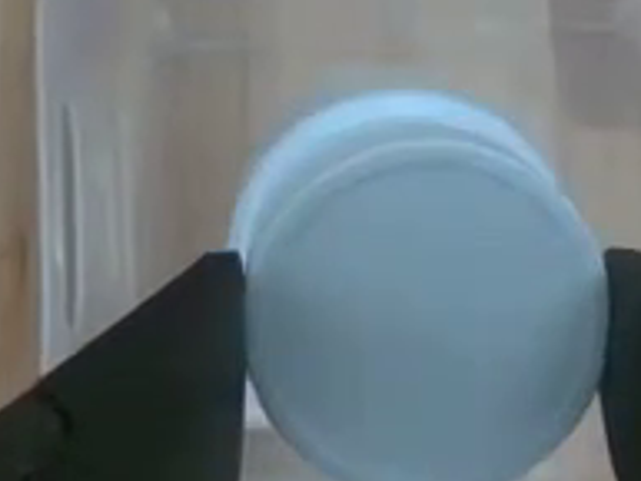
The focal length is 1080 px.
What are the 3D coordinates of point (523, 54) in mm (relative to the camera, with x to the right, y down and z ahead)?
(65, -60, 343)

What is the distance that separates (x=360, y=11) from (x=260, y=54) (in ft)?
0.114

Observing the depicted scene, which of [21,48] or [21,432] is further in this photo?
[21,48]

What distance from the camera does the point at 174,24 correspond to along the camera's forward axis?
0.337m

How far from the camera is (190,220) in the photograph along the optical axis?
33.1cm

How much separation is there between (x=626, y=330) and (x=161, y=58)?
0.259m

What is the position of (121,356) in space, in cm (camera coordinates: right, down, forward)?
(-1.5, 0.8, 8.2)

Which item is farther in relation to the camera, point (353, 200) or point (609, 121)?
point (609, 121)

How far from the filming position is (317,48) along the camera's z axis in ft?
1.112

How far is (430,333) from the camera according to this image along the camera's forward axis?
105mm

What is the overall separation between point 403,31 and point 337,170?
0.809ft

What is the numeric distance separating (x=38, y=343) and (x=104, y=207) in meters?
0.044

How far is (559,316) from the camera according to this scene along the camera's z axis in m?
0.105

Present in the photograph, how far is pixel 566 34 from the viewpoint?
34.4 centimetres

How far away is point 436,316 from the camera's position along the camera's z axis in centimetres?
10.5

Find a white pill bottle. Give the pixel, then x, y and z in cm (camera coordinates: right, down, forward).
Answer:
(420, 333), at (0.9, 0.9, 10.5)

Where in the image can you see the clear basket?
(124,51)

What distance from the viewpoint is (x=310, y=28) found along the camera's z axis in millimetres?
339

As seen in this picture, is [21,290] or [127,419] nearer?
[127,419]
